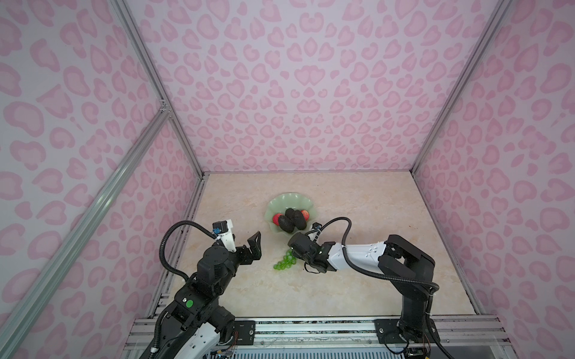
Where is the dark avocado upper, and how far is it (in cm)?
(286, 225), 94.2 cm
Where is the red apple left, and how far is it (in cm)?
(275, 217), 98.9 cm
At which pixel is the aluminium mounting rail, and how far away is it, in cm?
(347, 331), 75.9 cm
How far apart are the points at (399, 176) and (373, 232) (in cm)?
41.2
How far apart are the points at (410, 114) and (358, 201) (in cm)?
46.2
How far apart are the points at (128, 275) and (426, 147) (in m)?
1.365
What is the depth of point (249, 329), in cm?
75.4
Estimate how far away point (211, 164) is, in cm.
123.6
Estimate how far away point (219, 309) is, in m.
0.680
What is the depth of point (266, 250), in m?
0.944
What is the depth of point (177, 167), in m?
1.067
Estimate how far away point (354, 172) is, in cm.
124.3
